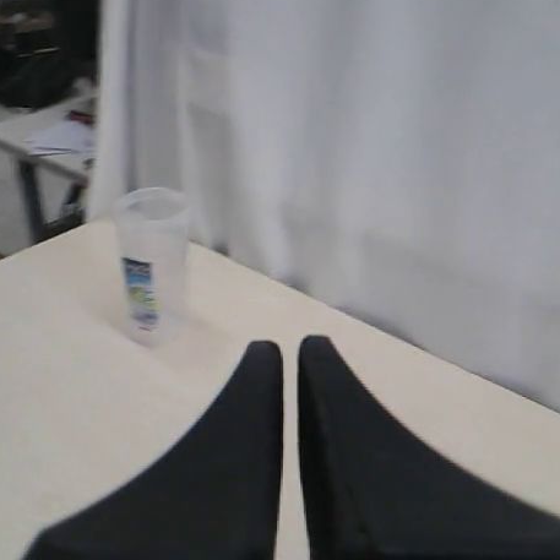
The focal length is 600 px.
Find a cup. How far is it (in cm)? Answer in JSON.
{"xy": [151, 216], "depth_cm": 68.4}
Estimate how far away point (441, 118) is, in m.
0.62
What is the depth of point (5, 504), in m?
0.53
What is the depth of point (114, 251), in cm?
91.2
